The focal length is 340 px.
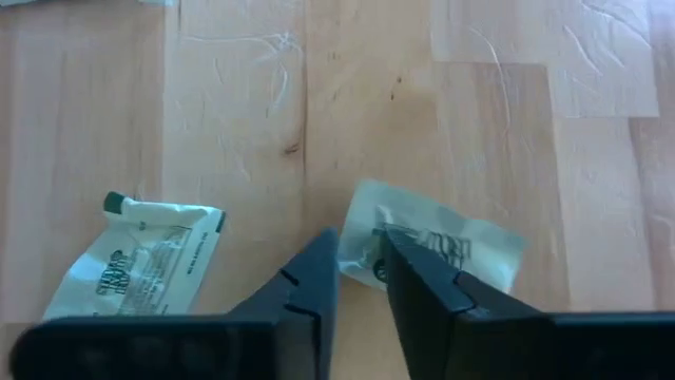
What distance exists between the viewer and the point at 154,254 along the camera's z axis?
9.7 centimetres

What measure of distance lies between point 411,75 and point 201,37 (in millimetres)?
69

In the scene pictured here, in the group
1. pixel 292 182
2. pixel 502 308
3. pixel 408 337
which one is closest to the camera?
pixel 502 308

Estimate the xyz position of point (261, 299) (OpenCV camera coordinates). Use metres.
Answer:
(-0.014, 0.020, 0.063)

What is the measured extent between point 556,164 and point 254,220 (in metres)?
0.104

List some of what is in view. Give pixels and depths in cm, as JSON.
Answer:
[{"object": "sachet", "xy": [448, 248], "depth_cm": 10.0}]

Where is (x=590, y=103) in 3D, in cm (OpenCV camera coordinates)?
(9.2, -3.0, 12.3)

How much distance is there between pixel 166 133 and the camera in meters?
0.104

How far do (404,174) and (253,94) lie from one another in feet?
0.179

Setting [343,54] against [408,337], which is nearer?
[408,337]

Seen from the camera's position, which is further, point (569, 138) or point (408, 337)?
point (569, 138)

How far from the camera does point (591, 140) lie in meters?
0.122

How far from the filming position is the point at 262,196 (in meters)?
0.106

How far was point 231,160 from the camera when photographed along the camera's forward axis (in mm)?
106

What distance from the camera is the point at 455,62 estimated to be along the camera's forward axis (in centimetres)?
11.8

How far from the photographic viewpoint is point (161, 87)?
0.105 metres

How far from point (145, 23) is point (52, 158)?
0.049m

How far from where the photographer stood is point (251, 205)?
4.15 inches
